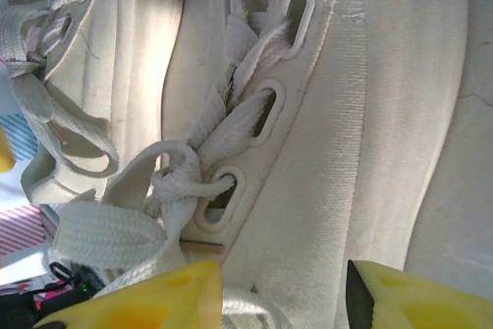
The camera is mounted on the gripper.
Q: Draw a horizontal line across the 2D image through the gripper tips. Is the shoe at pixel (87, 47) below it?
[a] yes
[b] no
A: b
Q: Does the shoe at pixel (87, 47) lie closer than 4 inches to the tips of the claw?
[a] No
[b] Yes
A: a
